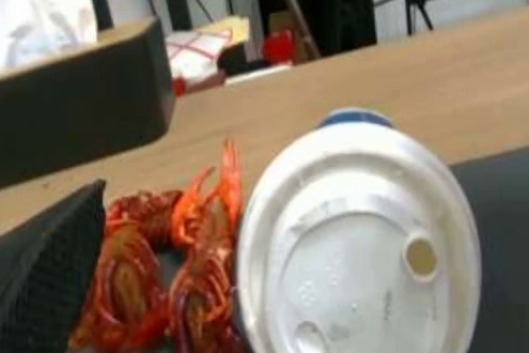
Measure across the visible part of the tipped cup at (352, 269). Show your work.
Physical size ≈ 8.8 cm
Opposite edges: (236, 269), (481, 269)
Size in the image = 481 − 236 = 245 px
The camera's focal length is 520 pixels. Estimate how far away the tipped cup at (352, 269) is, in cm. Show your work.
Distance from the camera = focal length × physical size ÷ size in the image = 520 × 8.8 ÷ 245 = 18.7 cm
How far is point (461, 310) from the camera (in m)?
0.187
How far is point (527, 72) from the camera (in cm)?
43.3
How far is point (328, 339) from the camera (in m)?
0.191
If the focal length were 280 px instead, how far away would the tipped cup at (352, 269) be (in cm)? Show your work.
Distance from the camera = focal length × physical size ÷ size in the image = 280 × 8.8 ÷ 245 = 10.1 cm
